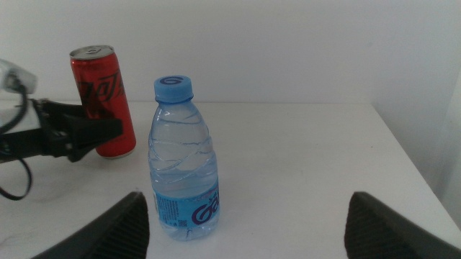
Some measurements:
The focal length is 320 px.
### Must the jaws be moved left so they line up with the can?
yes

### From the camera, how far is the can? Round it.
17 in

